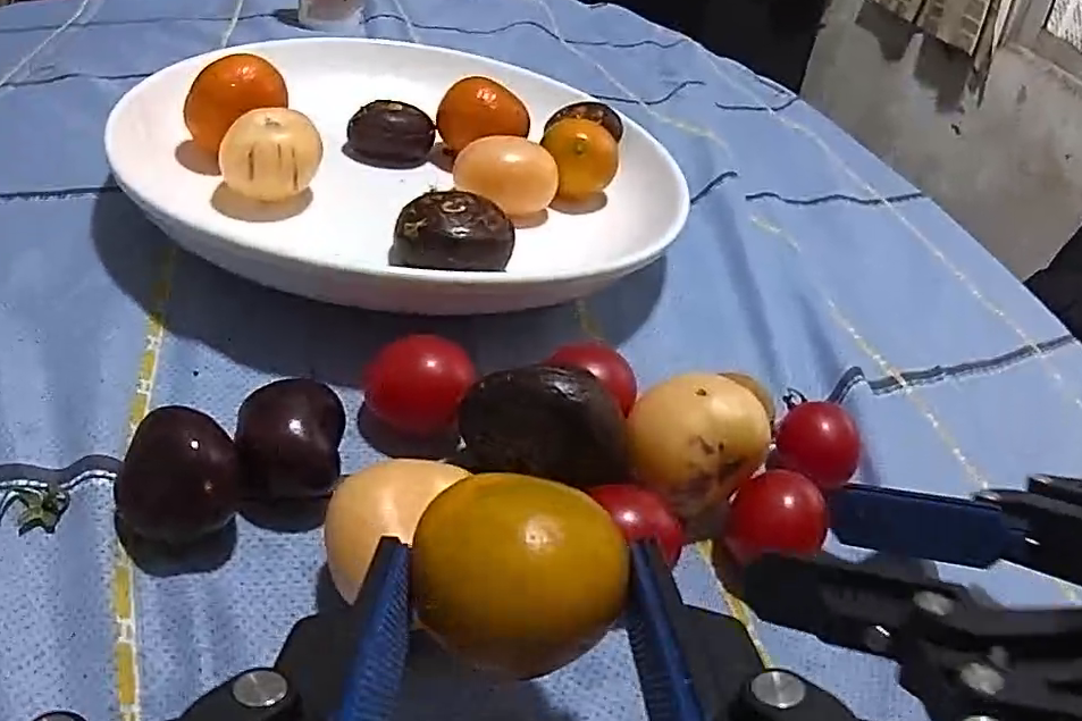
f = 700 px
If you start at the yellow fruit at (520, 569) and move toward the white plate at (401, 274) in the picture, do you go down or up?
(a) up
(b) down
(a)
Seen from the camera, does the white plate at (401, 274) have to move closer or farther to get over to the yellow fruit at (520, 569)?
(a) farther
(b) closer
(b)
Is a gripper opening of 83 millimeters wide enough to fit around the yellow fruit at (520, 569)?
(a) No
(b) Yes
(b)
